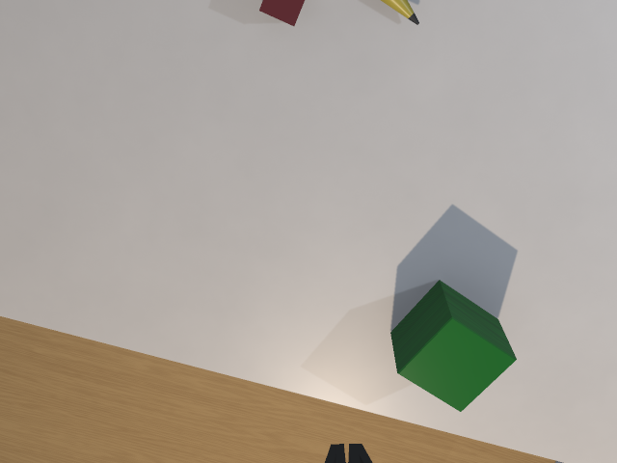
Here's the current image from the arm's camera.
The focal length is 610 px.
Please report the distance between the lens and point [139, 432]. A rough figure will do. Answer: Approximately 62in
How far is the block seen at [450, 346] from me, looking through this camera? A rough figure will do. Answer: Approximately 17in
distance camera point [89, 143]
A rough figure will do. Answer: Approximately 17in
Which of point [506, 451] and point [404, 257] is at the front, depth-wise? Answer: Point [404, 257]
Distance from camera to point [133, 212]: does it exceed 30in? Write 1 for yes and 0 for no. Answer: 0
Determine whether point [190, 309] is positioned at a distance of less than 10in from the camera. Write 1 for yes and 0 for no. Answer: 0
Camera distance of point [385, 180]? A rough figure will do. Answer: Approximately 17in
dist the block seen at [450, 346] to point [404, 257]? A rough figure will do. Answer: Approximately 3in
